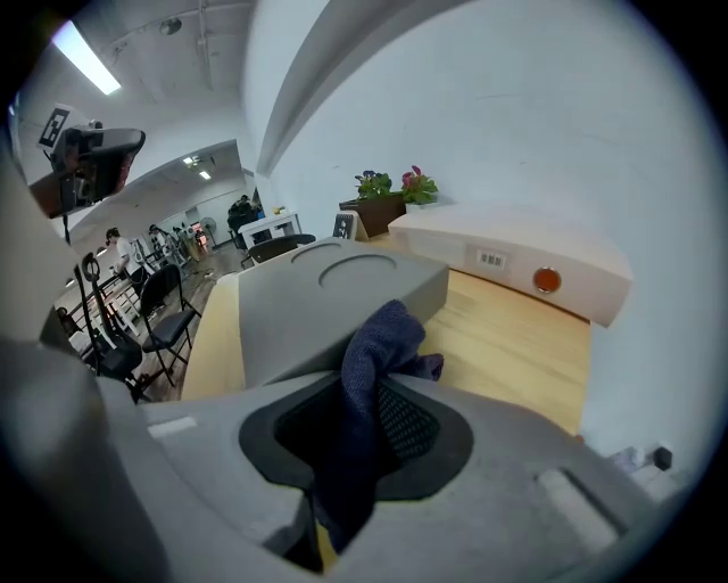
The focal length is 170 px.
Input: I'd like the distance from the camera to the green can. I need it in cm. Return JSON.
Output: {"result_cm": null}
Input: How far from the camera would you say the dark-blue cloth is in cm? Return JSON.
Output: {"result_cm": 9.9}
